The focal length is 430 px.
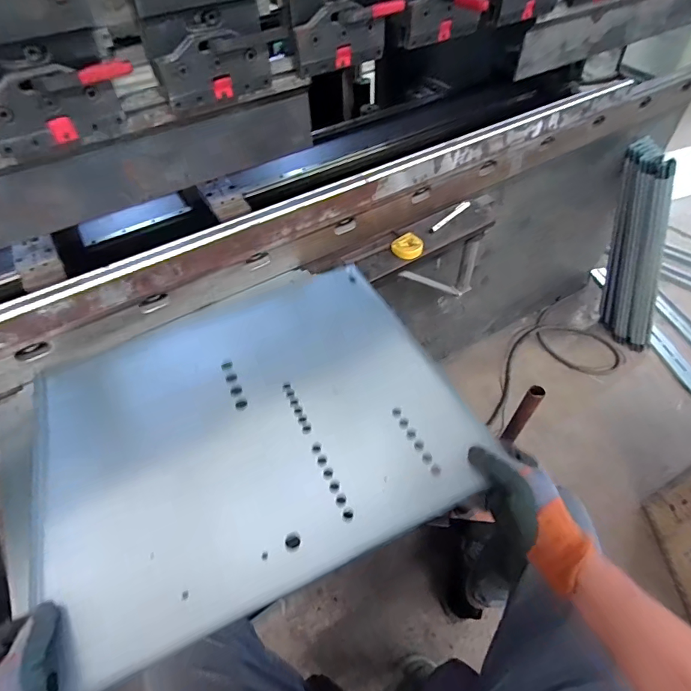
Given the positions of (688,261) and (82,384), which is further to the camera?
(688,261)

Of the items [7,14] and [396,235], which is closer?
[7,14]

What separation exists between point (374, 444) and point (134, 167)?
21.14 inches

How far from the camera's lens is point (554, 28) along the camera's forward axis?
3.013 ft

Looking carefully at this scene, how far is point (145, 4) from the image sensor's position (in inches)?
20.10

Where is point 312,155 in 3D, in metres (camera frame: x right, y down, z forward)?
(-0.082, -0.472, 1.081)

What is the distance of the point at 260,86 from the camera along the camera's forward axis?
637mm

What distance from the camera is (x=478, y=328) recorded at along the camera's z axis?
160.8 centimetres

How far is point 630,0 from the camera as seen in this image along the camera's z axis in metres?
0.986

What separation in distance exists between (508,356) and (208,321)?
4.062 ft

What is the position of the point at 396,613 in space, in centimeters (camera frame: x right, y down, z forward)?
(13.4, 70.6, 114.2)

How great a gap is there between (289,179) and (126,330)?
509 millimetres

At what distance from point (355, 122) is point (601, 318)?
52.23 inches

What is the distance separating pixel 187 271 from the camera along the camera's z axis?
0.753m

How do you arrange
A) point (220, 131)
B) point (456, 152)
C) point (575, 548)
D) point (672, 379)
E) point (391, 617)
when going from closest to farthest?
point (575, 548) < point (220, 131) < point (456, 152) < point (391, 617) < point (672, 379)

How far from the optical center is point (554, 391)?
1.537 m

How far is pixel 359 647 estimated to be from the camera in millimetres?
1082

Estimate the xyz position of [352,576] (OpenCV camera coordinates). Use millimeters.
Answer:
(19, 622, 1169)

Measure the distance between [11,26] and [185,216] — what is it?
0.486 m

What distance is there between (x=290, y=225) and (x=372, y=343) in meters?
0.313

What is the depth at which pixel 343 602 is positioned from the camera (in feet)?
3.710

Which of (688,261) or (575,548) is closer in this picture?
(575,548)

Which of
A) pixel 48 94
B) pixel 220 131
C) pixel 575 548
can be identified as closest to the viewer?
pixel 575 548
